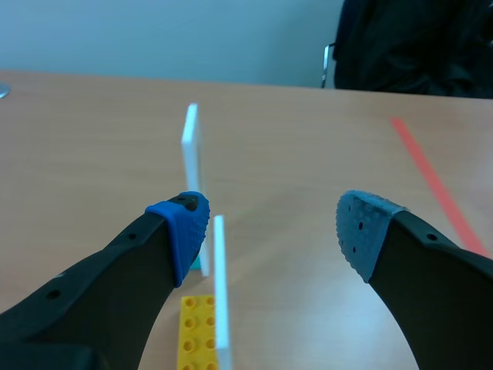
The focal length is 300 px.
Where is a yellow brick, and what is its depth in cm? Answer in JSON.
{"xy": [197, 314], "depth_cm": 22.5}
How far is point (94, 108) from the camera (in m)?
0.460
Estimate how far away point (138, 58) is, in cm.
92.7
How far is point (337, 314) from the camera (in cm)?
25.1
